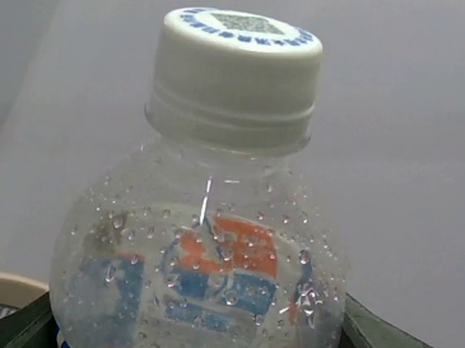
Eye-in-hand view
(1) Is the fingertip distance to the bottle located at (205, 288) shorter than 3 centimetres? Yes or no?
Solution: no
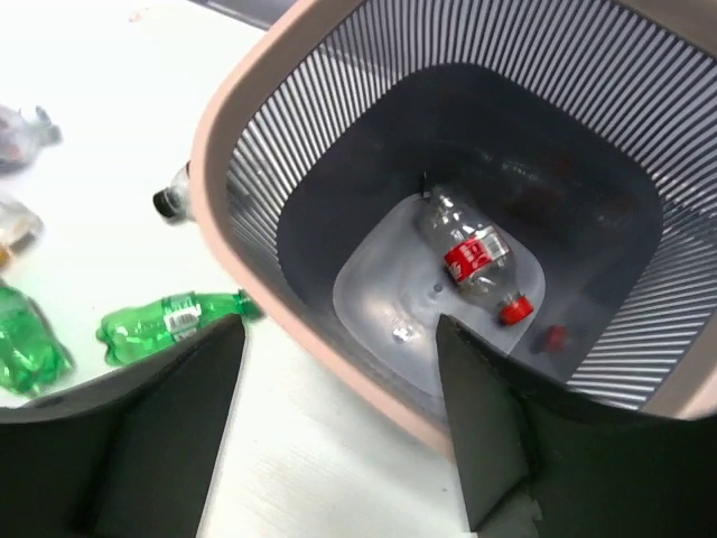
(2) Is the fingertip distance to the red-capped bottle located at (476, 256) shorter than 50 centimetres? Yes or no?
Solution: yes
